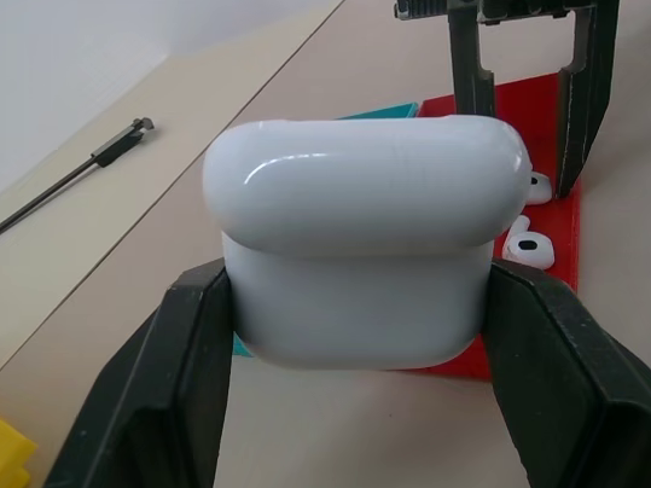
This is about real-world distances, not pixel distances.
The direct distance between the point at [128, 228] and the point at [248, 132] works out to 31.6 cm.
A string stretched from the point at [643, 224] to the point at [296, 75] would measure 37.5 cm.
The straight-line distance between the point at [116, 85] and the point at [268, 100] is 45.3 cm.
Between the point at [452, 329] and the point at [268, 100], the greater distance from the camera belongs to the point at [268, 100].
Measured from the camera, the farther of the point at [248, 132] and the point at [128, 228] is the point at [128, 228].
